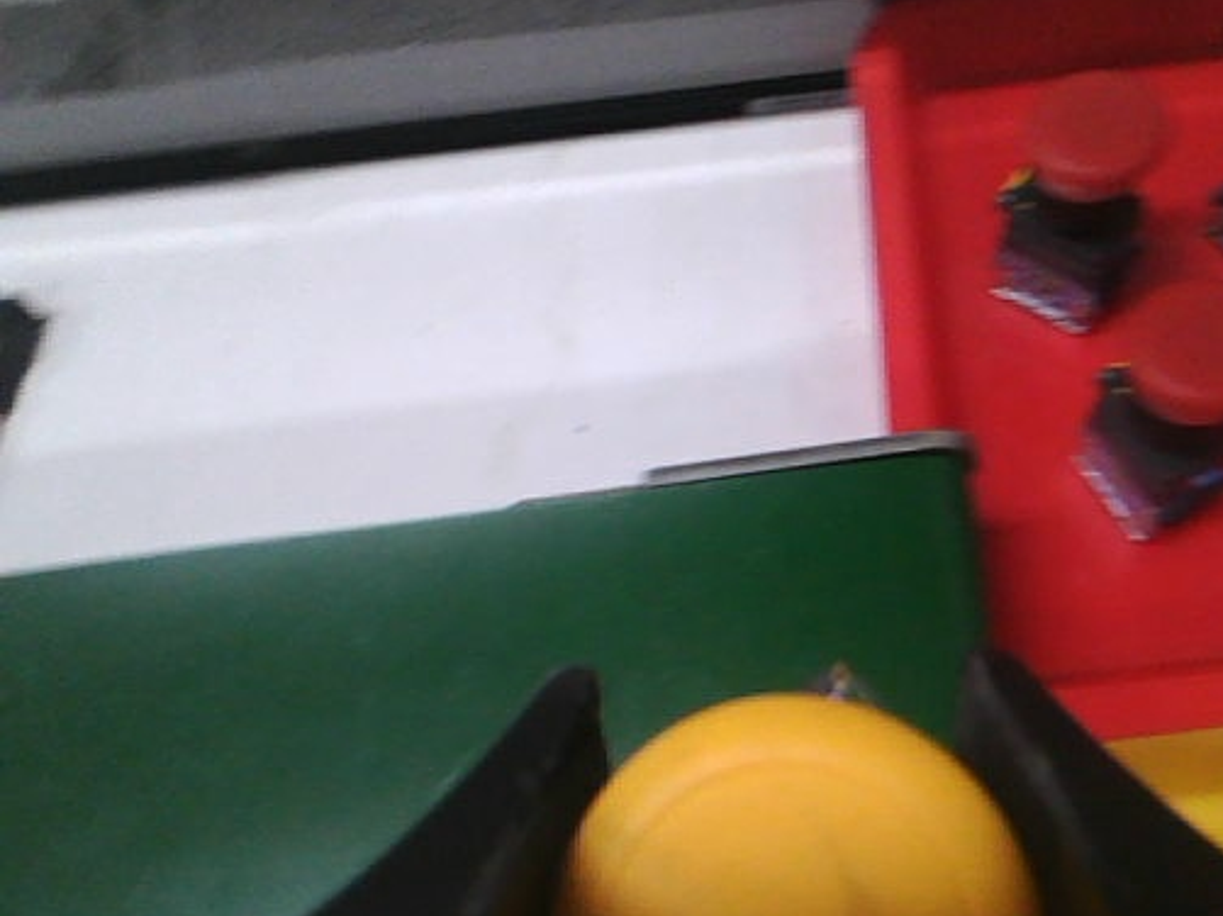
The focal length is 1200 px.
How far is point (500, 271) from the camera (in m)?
0.408
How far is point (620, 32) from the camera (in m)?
0.394
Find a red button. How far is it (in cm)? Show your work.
Location: (1097, 132)
Opposite edges: (1031, 136), (1163, 136)
Span in the image = 1163 - 1031 = 132 px
Physical span ~ 3.3 cm
Distance = focal length * physical span / span in the image = 1200 * 3.3 / 132 = 30.0 cm
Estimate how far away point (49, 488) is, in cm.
38.5
